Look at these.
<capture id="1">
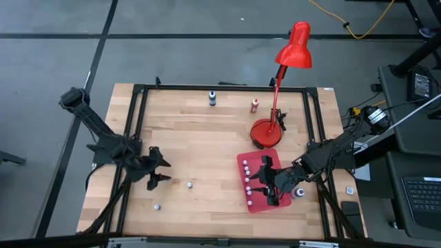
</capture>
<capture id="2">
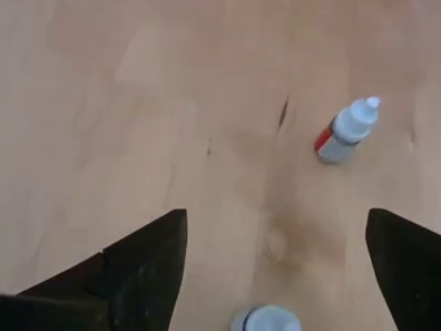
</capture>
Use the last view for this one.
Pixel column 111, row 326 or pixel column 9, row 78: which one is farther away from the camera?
pixel column 9, row 78
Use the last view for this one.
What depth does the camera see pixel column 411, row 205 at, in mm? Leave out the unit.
213
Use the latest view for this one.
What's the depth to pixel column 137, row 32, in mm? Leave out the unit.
220
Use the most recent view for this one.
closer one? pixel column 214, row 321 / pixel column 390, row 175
pixel column 214, row 321
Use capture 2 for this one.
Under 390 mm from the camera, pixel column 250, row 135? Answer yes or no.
yes
